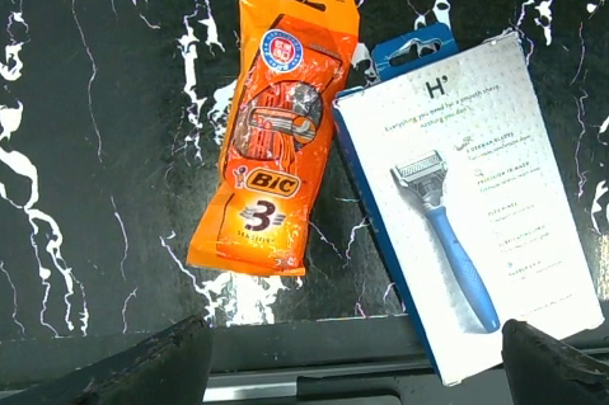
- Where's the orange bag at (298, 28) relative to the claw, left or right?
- Left.
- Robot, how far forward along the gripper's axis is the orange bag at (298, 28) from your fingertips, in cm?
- 21.3 cm.
